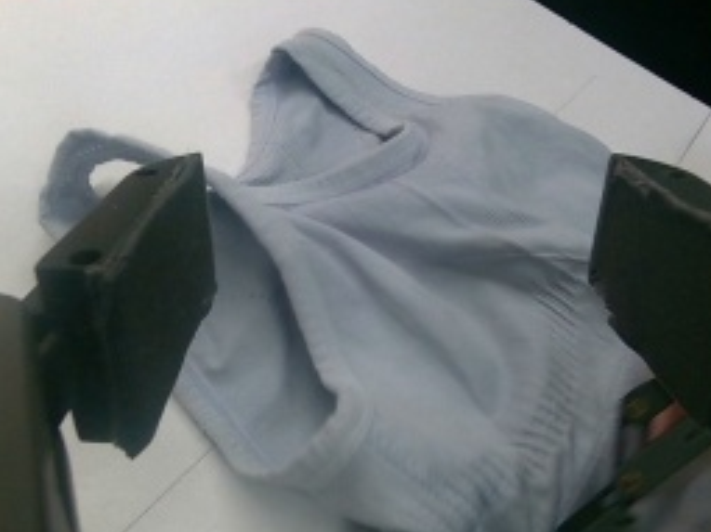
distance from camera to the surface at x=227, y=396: 25.4 centimetres.
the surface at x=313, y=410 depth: 25.7 centimetres.
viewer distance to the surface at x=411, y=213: 31.5 centimetres.
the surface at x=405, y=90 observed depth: 39.2 centimetres.
